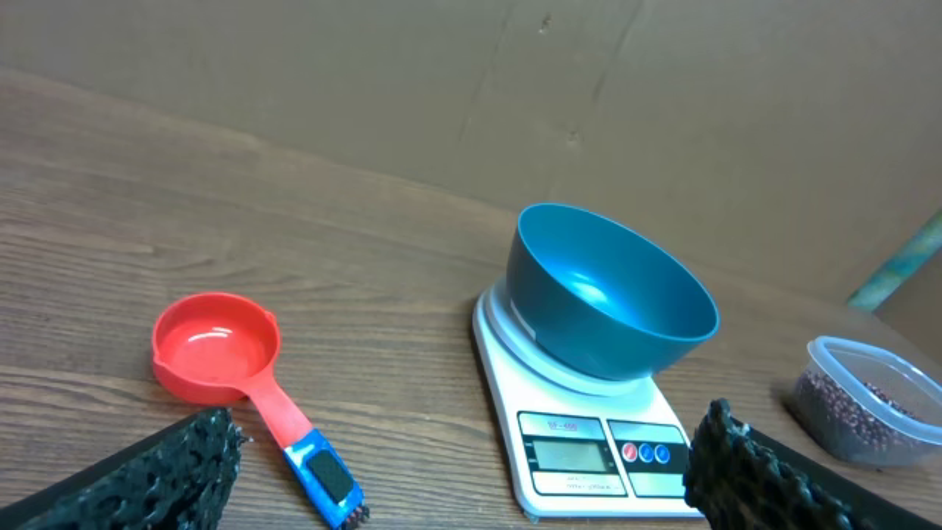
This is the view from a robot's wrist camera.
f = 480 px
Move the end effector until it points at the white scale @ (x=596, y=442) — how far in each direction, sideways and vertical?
right: 84 millimetres / down: 177 millimetres
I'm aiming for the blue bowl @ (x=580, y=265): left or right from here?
right
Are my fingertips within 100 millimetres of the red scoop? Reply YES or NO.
NO
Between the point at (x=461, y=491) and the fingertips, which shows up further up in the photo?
the fingertips
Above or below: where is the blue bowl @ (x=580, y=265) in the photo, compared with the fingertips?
above
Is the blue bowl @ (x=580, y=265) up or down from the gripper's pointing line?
down
